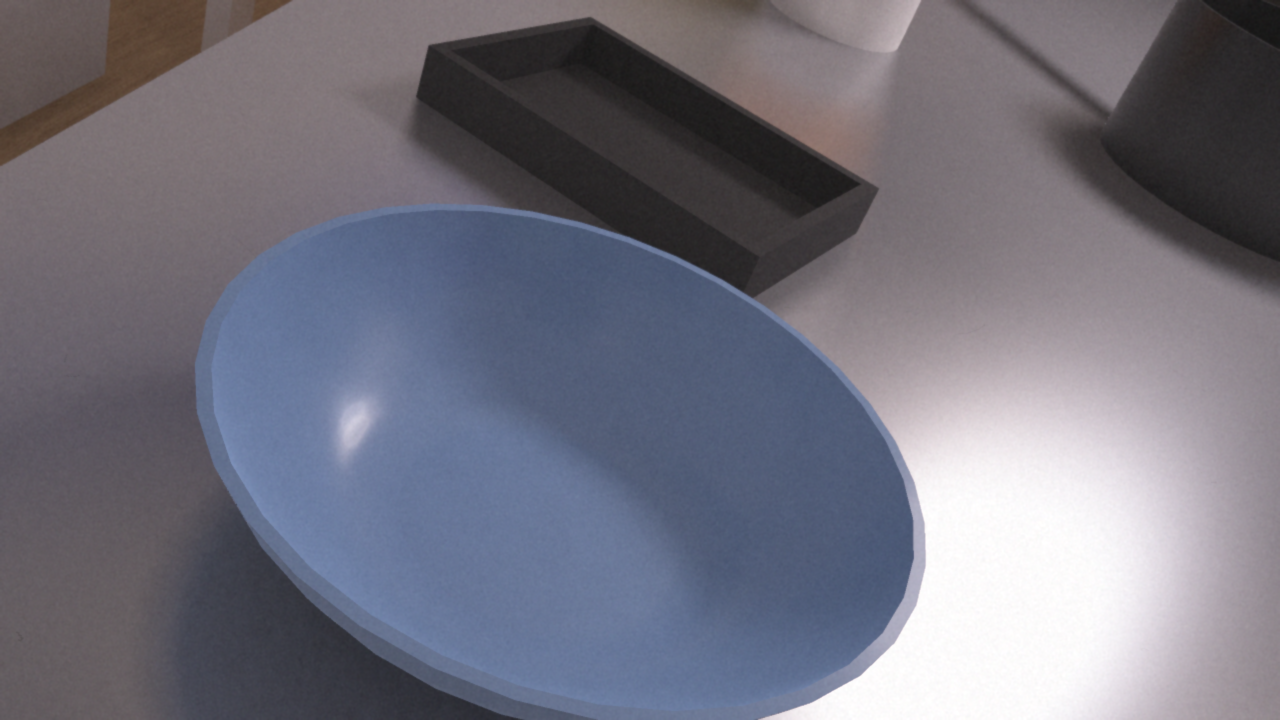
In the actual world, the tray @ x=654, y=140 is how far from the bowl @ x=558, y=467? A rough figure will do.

Around 0.22 metres.

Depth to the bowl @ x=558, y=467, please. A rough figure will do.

Around 0.29 metres.

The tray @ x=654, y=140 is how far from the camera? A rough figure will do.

Around 0.47 metres.

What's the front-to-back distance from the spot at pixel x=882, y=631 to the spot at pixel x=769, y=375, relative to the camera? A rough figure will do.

Around 0.08 metres.

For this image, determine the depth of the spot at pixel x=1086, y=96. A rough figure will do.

Around 0.77 metres.

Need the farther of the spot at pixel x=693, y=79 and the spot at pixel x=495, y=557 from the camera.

The spot at pixel x=693, y=79.

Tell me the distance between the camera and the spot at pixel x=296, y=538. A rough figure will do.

Around 0.23 metres.

